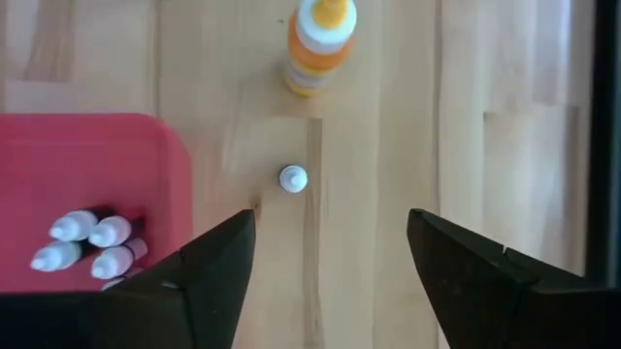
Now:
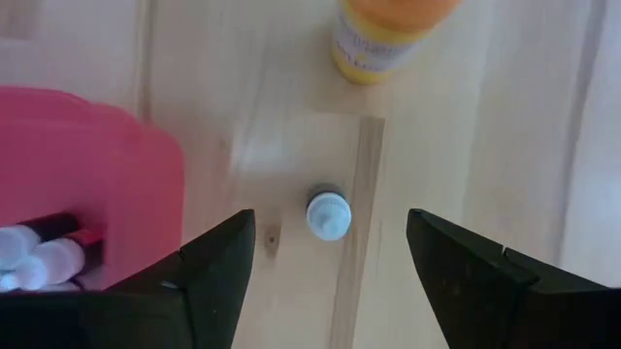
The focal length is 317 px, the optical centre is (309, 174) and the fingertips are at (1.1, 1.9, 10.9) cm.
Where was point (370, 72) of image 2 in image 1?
[309, 90]
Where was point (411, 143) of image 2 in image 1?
[341, 133]
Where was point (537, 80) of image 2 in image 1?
[413, 89]
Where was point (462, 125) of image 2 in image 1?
[371, 120]
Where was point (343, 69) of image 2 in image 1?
[292, 88]
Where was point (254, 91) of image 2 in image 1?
[234, 105]
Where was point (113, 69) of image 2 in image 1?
[133, 96]
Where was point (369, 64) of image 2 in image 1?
[309, 86]
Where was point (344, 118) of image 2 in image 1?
[295, 120]
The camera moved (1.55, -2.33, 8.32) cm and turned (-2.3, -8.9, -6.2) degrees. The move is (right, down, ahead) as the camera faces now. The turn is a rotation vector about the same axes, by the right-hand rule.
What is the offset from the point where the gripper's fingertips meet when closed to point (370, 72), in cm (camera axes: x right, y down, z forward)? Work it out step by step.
Match in image 1: (309, 90)
Lens distortion: small
Corrected for the turn = (309, 90) rotated by (2.3, 8.9, 6.2) degrees = (369, 78)
Shift in y = 78 − 72 = 6 px, too small to triangulate
Depth by eye ≈ 13.5 cm
Right of the camera = (x − centre x) × depth ÷ focal length = (370 − 309) × 13.5 ÷ 317 = 2.6 cm
Down from the camera = (y − centre y) × depth ÷ focal length = (72 − 174) × 13.5 ÷ 317 = -4.3 cm
From the fingertips = (right, down, depth) − fingertips = (2.6, -4.3, 13.5) − (1.1, 1.9, 10.9) = (1.5, -6.2, 2.6) cm
Between the fingers? no
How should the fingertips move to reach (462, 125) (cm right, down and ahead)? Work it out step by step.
Match in image 1: (371, 120)
Lens distortion: small
Corrected for the turn = (371, 120) rotated by (2.3, 8.9, 6.2) degrees = (431, 114)
Shift in x = 431 − 462 = -31 px
Pixels from centre = 431 − 309 = 122 px
Depth = (focal length × move right − pixels from centre × move ahead) ÷ shift = (317 × 1.55 − 122 × 8.32) ÷ (-31) = (491.35 − 1015.04) ÷ (-31) = -523.69 ÷ (-31) = 16.9 cm
Right of the camera = (x − centre x) × depth ÷ focal length = (462 − 309) × 16.9 ÷ 317 = 8.2 cm
Down from the camera = (y − centre y) × depth ÷ focal length = (125 − 174) × 16.9 ÷ 317 = -2.6 cm
From the fingertips = (right, down, depth) − fingertips = (8.2, -2.6, 16.9) − (1.1, 1.9, 10.9) = (7.1, -4.5, 6.0) cm
Between the fingers? no
